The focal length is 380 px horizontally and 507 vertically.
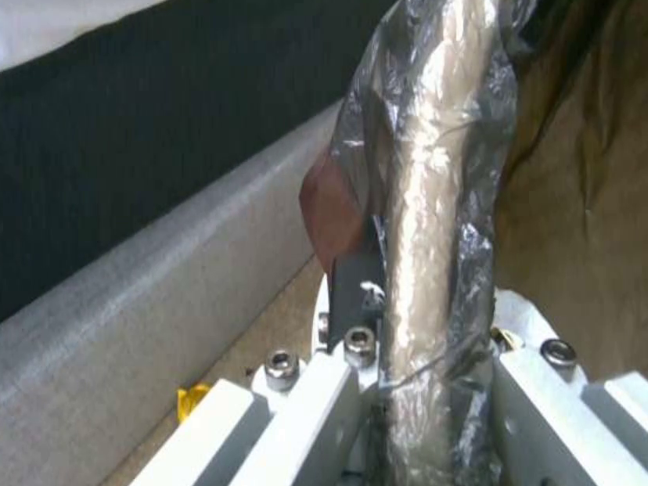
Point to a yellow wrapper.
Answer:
(191,399)

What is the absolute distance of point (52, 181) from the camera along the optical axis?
0.256m

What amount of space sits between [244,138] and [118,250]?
0.126 m

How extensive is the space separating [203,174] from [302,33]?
0.128 m

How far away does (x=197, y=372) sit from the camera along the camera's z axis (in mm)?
433

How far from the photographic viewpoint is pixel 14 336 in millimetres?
277

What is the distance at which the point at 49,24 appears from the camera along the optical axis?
0.198 meters

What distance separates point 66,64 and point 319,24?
0.203 meters

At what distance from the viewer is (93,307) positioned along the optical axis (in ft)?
0.970

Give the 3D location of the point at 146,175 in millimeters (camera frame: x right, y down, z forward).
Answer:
(-138, -39, 302)

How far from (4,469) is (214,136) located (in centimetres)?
25.0

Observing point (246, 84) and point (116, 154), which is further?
point (246, 84)

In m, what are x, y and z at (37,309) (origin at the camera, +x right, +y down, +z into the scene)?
(-0.210, 0.037, 0.286)

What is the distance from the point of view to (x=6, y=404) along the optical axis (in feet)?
0.896

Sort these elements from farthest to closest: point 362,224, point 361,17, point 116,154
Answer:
point 361,17 → point 116,154 → point 362,224

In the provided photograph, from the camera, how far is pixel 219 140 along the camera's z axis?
333 millimetres

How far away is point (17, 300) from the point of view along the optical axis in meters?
0.276

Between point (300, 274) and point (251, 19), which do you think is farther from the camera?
point (300, 274)
